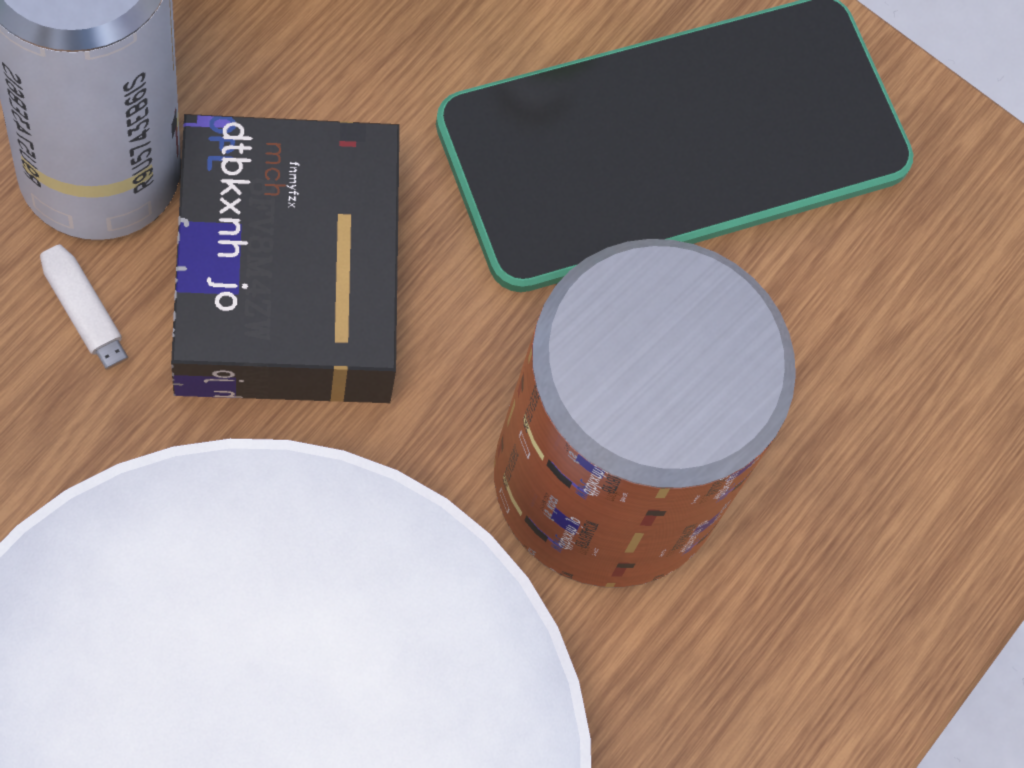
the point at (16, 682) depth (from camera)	0.661 m
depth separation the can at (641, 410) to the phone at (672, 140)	0.146 m
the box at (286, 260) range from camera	0.706 m
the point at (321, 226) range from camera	0.712 m
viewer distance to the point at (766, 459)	0.734 m
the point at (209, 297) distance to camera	0.699 m
